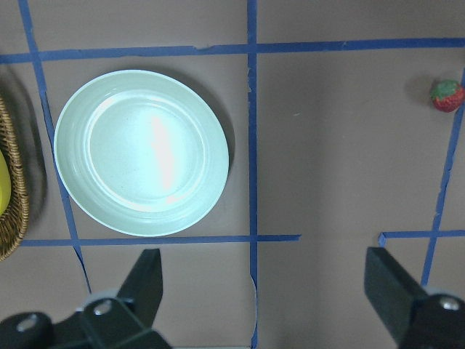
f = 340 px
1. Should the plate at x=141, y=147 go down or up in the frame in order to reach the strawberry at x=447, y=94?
up
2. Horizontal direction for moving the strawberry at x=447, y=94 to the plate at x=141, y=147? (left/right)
left
